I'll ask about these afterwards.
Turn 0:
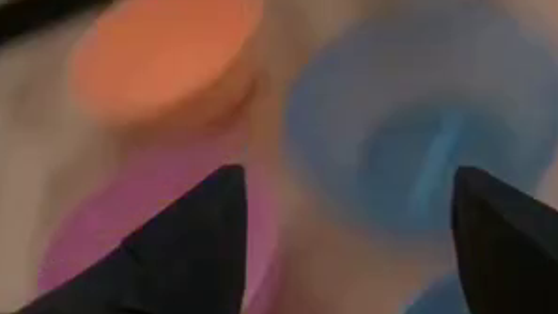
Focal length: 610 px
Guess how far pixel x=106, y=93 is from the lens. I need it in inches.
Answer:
19.9 in
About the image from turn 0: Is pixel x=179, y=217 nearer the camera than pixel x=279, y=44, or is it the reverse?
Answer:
pixel x=179, y=217
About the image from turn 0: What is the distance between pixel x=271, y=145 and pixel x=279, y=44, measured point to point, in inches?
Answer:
4.1 in
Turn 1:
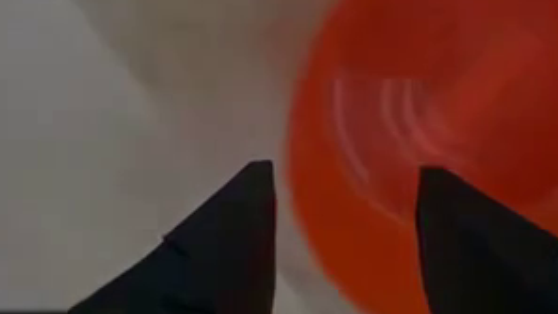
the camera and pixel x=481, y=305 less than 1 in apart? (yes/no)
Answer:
no
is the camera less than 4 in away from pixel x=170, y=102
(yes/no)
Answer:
no
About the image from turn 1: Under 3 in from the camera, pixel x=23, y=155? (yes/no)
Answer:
no
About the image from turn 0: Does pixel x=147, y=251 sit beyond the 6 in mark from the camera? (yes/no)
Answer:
no
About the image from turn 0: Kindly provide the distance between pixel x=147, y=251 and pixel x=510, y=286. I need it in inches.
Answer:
1.8 in
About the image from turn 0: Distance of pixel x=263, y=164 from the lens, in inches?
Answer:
17.3 in
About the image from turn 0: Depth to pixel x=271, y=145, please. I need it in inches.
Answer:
17.7 in
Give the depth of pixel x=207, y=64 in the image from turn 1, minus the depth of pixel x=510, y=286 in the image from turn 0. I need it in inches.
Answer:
3.8 in
